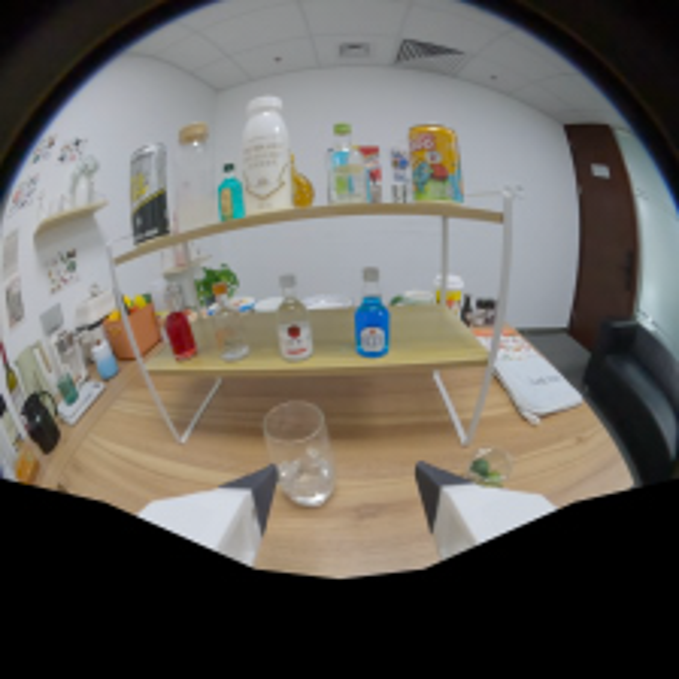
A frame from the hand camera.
the two-tier shelf at (319, 213) depth estimate: 22.0 cm
camera-to-large white bottle at (268, 150) distance: 20.4 cm
distance from camera to the point at (192, 162): 20.8 cm
